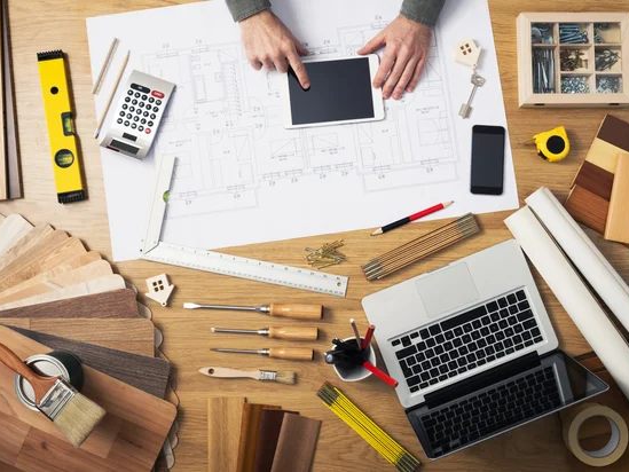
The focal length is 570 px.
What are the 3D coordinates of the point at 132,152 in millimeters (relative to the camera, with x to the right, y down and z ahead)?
(-416, -190, 1302)

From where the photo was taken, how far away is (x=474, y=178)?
51.4 inches

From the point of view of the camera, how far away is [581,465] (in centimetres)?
126

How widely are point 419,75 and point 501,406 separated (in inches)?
29.7

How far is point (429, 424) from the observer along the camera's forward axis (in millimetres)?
1194

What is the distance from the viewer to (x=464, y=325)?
1.25 m

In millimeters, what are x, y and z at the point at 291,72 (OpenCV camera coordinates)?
(-53, -380, 1333)

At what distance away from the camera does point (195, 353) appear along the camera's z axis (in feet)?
4.19

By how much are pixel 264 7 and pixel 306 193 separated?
0.43 meters

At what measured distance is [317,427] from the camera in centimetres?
126

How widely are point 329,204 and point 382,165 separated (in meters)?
0.15

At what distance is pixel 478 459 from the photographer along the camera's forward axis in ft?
4.14

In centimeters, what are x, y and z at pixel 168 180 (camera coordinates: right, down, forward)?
(-33, -13, 131)

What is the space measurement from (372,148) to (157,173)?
500 millimetres

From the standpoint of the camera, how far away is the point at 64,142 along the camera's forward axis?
1315 millimetres

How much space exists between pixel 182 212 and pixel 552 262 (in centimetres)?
83

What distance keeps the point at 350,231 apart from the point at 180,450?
0.61 meters

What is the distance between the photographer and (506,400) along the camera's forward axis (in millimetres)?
1203
